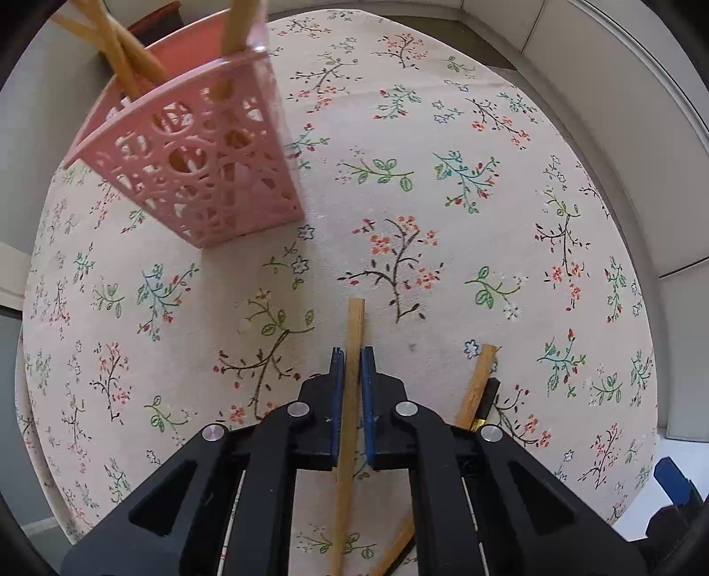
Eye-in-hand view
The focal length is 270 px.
Tell me the distance from the viewpoint to the surface at (400, 155). No need to be exact. Write numbers in words. Answer: Fifteen centimetres
Measure how much further back the light wooden chopstick near (356, 319) is relative to the pink lattice basket near (200, 177). No need to be exact. Write numbers in words. Answer: Four centimetres
What's the distance from my viewpoint to the floral tablecloth near (443, 222)? No need to be exact. Write numbers in words. Answer: Fourteen centimetres
Compared with the surface at (501, 137), is the surface at (547, 294) closer to the camera? (yes/no) Answer: Yes
Let me know the depth of the surface at (208, 175). No need to be exact. Write numbers in words. Answer: Nine centimetres
Please report the distance between the lens and the surface at (173, 192). No need to be exact. Write numbers in words. Answer: Nine centimetres
